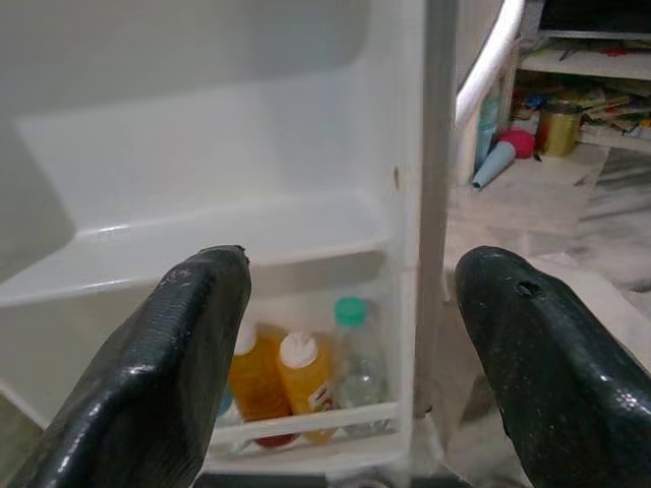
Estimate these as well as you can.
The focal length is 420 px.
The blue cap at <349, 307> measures 0.033 m across.
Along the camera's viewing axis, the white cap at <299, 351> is 0.462 m out.
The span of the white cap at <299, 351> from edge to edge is 0.041 m.
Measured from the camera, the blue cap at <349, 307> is 0.433 m away.
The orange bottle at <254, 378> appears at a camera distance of 0.467 m.
